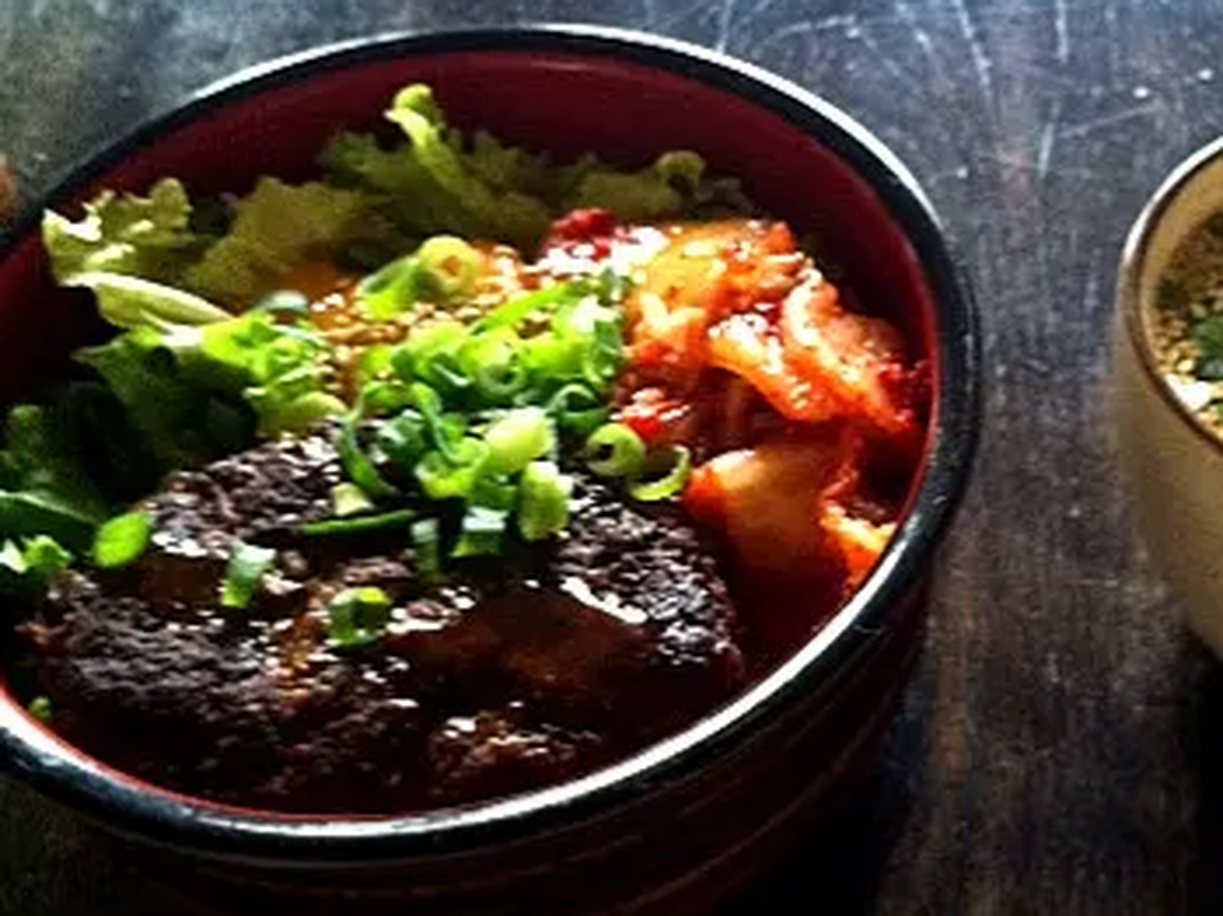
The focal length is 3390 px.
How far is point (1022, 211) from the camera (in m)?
0.625
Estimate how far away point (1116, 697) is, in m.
0.545
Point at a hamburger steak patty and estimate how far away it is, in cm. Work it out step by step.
Location: (417, 683)
Endpoints: (33, 655), (739, 648)
Span in pixels = sqrt((739 - 33)**2 + (655 - 648)**2) = 706 px
Physical span ~ 10.0 cm
Distance from the camera = focal length * physical span / span in pixels = 3390 * 10.0 / 706 = 48.0 cm
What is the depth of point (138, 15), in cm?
69.1
